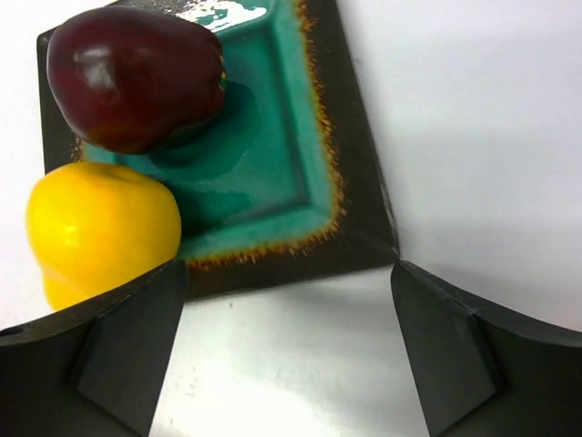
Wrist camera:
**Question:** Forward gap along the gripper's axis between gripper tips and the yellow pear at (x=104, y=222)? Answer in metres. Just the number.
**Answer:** 0.025

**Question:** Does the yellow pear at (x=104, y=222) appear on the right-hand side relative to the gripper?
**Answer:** Nope.

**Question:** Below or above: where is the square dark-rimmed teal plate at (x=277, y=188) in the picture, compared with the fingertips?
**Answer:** Above.

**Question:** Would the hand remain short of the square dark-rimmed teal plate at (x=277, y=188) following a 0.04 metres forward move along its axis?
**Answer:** Yep.

